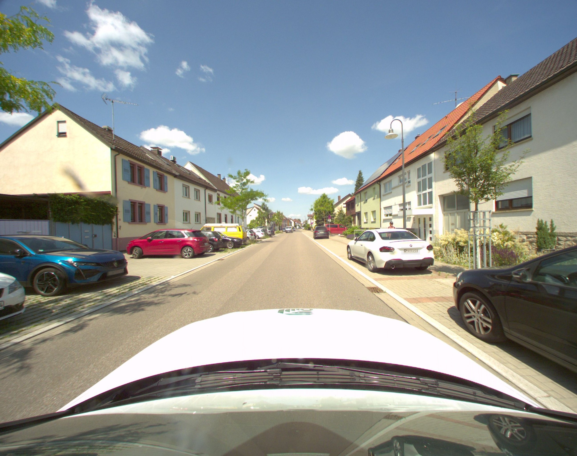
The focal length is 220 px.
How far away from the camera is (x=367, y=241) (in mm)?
7829

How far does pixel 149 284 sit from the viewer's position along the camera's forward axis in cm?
638

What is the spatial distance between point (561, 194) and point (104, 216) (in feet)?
74.1

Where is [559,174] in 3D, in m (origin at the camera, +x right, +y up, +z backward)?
(9.91, 1.92, -8.00)

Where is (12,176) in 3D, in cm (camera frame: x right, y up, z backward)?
(-1927, 341, -1483)

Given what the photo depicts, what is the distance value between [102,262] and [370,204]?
28.2 m

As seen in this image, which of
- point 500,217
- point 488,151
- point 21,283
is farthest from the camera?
point 500,217

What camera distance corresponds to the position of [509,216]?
993 cm

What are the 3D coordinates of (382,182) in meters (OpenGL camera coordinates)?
(10.53, 5.08, -25.35)

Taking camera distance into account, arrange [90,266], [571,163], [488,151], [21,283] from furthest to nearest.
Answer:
[571,163], [90,266], [488,151], [21,283]

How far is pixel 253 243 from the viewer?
22.2m

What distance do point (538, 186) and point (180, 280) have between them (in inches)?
550

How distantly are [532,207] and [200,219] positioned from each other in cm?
2844

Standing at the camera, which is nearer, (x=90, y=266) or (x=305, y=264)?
(x=90, y=266)

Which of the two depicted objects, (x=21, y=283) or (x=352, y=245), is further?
(x=352, y=245)

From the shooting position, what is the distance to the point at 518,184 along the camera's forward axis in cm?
962

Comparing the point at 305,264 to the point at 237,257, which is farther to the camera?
the point at 237,257

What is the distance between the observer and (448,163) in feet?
17.9

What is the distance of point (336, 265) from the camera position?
8.68 metres

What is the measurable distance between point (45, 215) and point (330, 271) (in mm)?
14314

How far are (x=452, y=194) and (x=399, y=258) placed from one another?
2235 mm

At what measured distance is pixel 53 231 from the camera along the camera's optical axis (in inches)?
427

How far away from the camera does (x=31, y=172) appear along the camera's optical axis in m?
14.7
